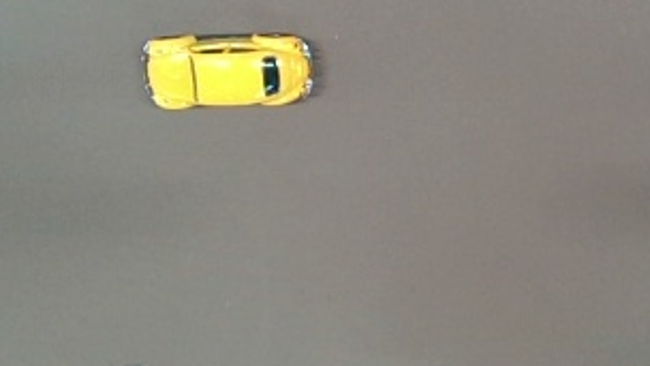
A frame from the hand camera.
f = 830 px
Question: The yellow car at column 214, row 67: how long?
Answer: 10.5 centimetres

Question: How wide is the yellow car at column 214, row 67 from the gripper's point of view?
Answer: 4.4 centimetres

